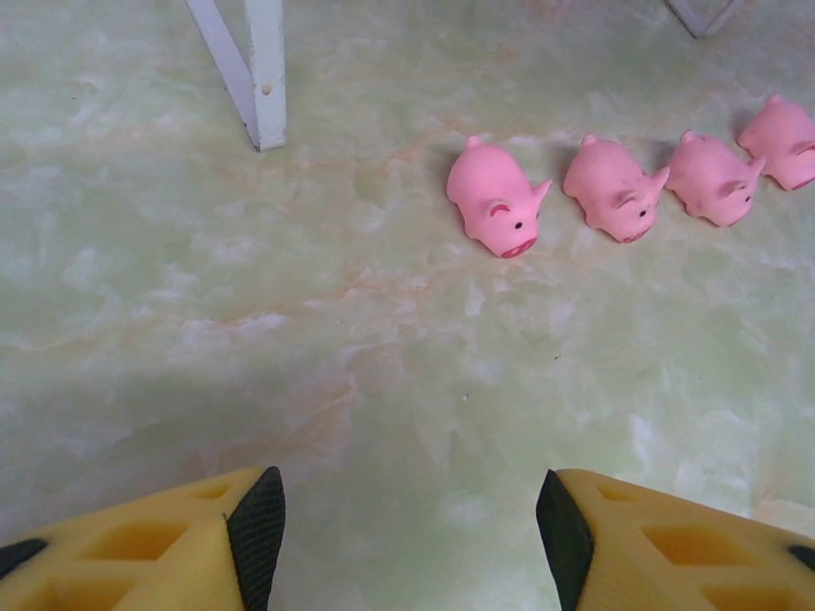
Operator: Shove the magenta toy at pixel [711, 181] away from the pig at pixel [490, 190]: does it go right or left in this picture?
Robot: Right
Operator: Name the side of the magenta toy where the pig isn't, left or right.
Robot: Right
